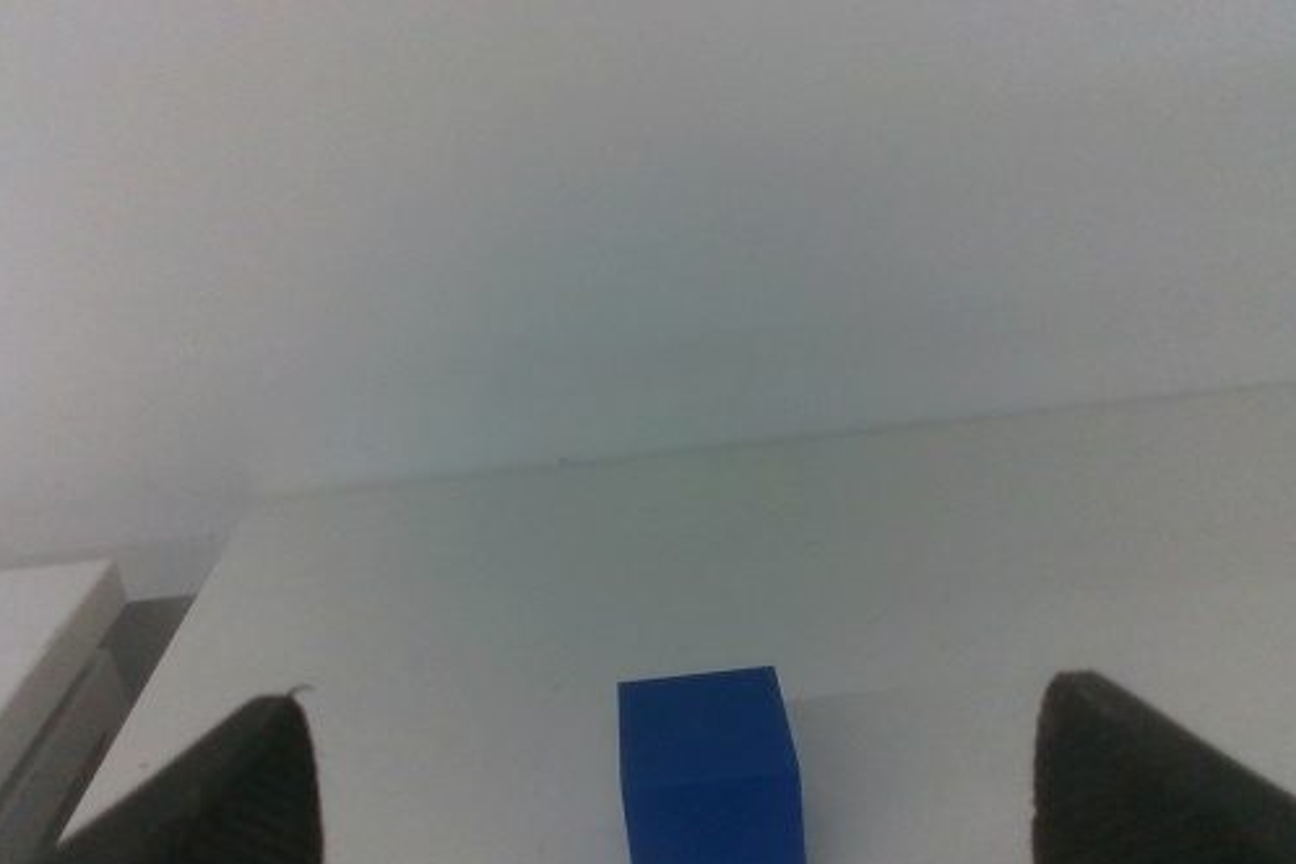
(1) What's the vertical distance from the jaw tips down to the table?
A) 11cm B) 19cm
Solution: B
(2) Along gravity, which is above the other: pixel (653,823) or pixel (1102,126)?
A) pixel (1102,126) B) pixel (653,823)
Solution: A
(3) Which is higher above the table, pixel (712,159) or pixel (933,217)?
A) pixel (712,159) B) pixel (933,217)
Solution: A
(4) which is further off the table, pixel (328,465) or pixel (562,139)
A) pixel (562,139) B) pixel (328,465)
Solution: A
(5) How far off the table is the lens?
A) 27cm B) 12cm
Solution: A
